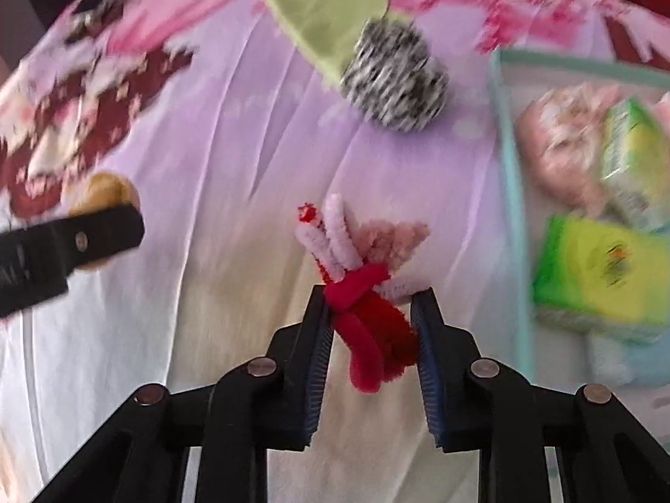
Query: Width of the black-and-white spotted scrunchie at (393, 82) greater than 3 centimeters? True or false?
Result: true
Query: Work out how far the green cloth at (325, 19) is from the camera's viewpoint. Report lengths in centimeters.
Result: approximately 28 centimeters
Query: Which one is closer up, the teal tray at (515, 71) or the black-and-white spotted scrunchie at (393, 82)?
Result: the black-and-white spotted scrunchie
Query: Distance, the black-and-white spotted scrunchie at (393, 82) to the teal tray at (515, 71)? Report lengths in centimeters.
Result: approximately 10 centimeters
